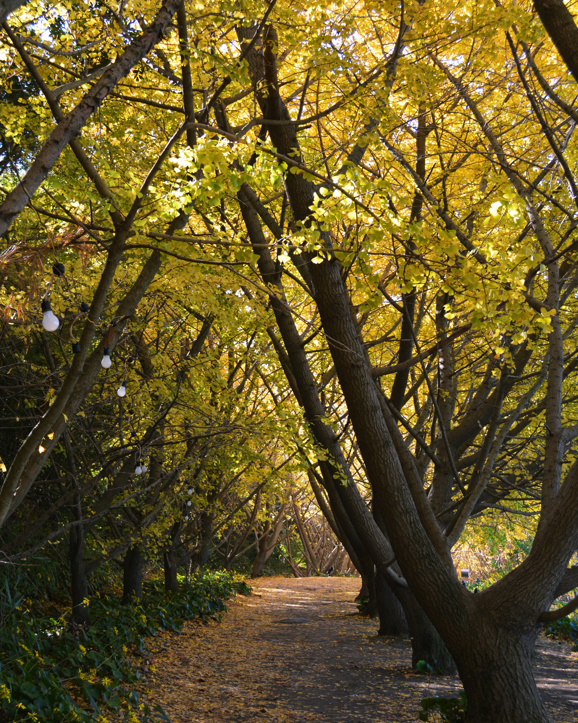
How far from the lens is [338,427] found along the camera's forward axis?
9622mm

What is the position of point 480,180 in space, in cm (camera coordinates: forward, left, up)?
(641, -217, 205)

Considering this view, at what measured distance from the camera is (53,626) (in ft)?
17.2

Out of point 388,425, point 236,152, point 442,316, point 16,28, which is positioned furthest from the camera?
point 442,316

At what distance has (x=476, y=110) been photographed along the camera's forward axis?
4852 mm

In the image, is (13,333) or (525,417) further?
(525,417)

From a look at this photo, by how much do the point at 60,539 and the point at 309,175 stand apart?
535 cm

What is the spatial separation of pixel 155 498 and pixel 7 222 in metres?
5.90

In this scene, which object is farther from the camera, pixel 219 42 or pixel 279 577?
pixel 279 577

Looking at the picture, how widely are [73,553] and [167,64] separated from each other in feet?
16.2

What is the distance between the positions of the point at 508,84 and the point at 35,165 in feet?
17.4

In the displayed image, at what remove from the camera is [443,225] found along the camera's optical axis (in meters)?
4.06

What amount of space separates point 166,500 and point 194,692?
93.9 inches

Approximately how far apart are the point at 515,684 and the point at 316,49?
4.62m

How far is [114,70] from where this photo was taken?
264cm

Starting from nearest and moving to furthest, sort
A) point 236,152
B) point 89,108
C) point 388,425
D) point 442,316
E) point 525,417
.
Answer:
point 89,108 → point 236,152 → point 388,425 → point 442,316 → point 525,417

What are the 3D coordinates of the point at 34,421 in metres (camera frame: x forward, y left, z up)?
(6.19, 2.75, -0.65)

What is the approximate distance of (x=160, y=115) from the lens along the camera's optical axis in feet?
19.9

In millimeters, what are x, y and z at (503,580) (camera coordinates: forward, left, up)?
(4024, -1499, -1528)

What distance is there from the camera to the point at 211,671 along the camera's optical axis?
6451 millimetres

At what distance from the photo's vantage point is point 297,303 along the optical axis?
10175mm

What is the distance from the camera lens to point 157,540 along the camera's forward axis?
8.03m

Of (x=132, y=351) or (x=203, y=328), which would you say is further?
(x=203, y=328)
